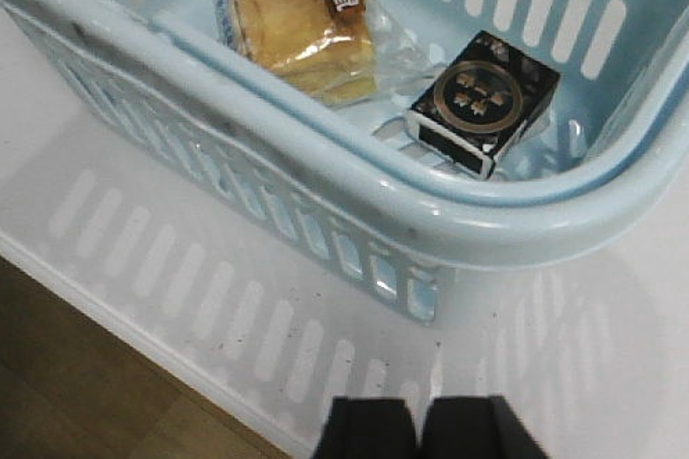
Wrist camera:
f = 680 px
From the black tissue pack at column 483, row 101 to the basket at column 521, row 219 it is 0.222 m.
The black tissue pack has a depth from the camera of 0.371 m.
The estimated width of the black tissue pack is 0.074 m.
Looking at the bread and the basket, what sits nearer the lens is the basket.
